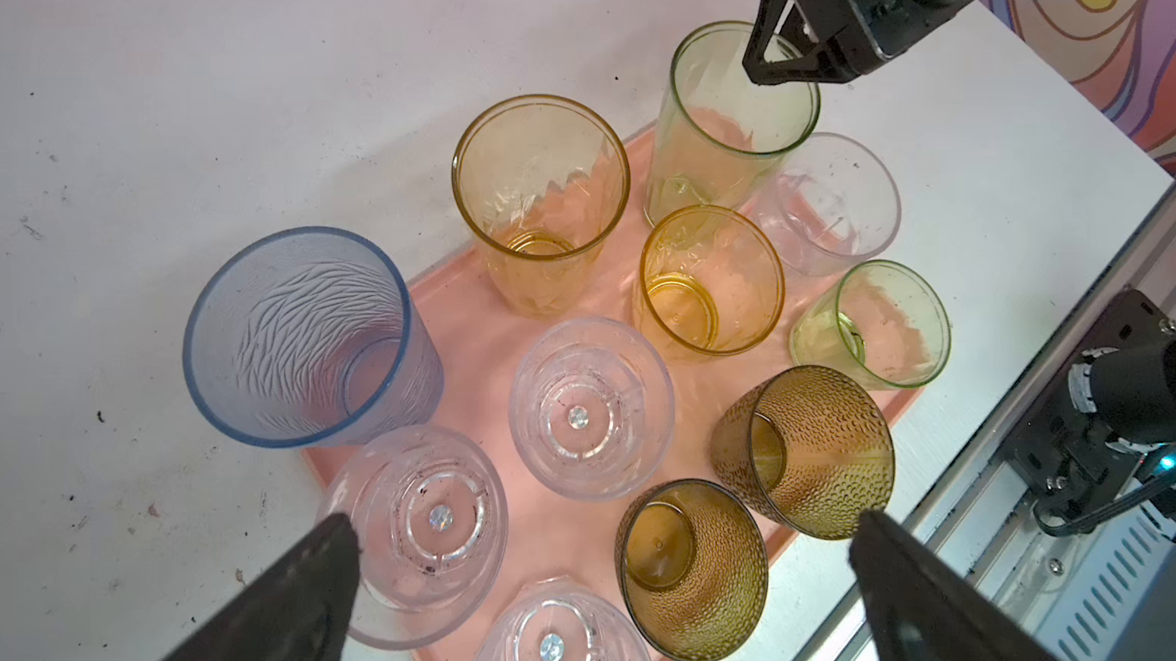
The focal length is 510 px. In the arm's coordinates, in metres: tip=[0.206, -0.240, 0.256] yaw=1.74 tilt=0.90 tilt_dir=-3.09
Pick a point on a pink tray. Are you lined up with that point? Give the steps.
Pink tray: at (551, 543)
Where the gripper would land, going straight down: (544, 514)
Gap right in the picture ≈ 0.005 m
Gap up in the picture ≈ -0.015 m
Picture right, in the arm's axes = (cos(yaw), sin(yaw)) = (cos(1.74), sin(1.74)) = (-0.168, 0.986)
Picture up, in the arm's axes = (-sin(yaw), cos(yaw)) = (-0.986, -0.168)
Move = gap right · picture right + gap up · picture up = 0.005 · (-0.168, 0.986) + (-0.015) · (-0.986, -0.168) = (0.014, 0.007) m
Goal = tip + move = (0.206, -0.240) + (0.014, 0.007) = (0.220, -0.233) m
Distance to move = √(0.014² + 0.007²) = 0.016 m
Lined up (within 0.02 m)? 0.016 < 0.02, so yes
